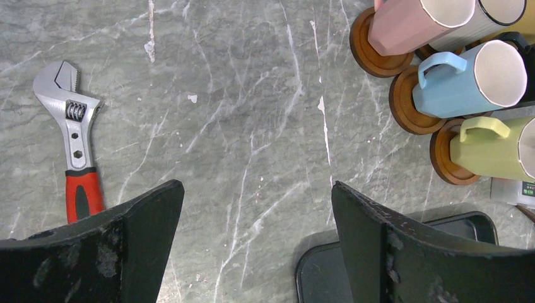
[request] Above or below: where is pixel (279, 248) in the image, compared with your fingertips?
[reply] Below.
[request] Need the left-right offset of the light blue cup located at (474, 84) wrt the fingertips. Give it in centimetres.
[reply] Right by 24.7 cm.
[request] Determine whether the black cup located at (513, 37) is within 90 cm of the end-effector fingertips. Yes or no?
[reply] Yes.
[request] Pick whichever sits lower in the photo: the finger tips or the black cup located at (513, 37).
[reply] The finger tips.
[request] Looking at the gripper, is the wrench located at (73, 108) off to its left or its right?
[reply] Left.
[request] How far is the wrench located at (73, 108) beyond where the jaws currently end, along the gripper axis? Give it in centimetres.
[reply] 14.4 cm.
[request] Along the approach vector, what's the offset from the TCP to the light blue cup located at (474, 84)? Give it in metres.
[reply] 0.182 m.
